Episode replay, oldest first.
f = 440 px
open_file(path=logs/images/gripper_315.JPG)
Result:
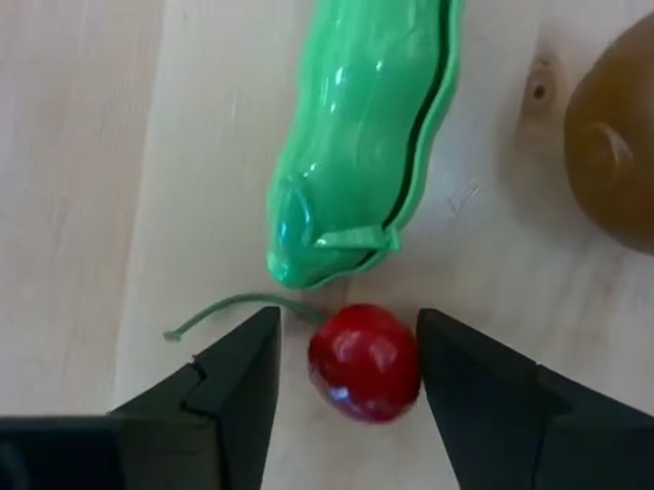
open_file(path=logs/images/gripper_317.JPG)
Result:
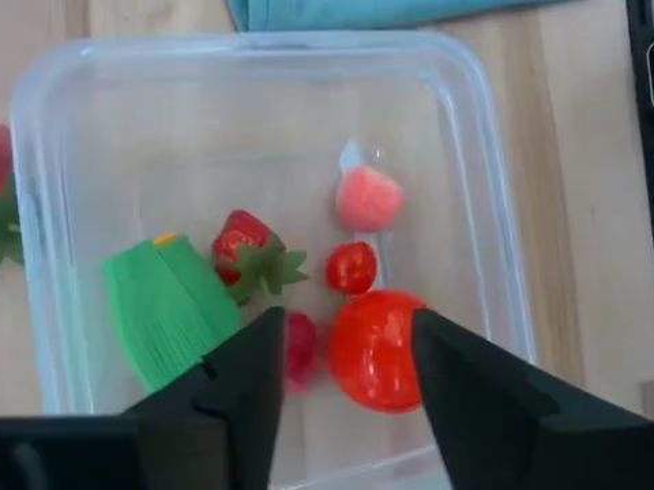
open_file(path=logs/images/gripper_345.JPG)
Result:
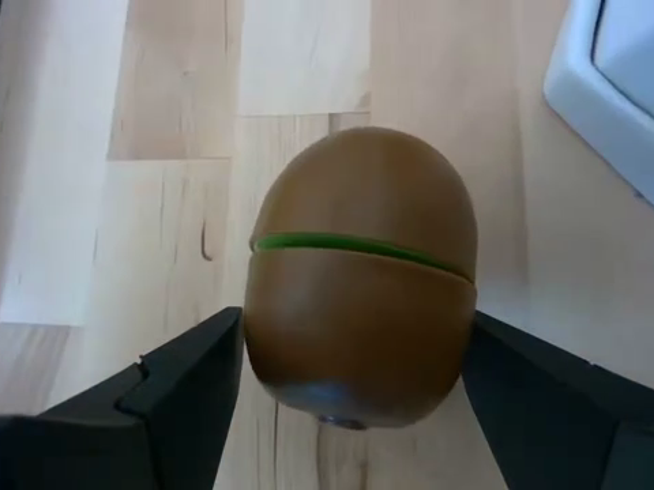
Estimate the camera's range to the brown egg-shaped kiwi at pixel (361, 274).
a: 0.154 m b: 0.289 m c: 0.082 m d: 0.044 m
c
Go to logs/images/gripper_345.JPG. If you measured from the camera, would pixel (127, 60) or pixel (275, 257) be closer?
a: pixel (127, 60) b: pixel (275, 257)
b
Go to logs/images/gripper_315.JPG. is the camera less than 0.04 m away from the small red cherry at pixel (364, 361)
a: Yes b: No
b
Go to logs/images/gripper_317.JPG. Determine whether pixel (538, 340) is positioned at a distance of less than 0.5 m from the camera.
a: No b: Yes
b
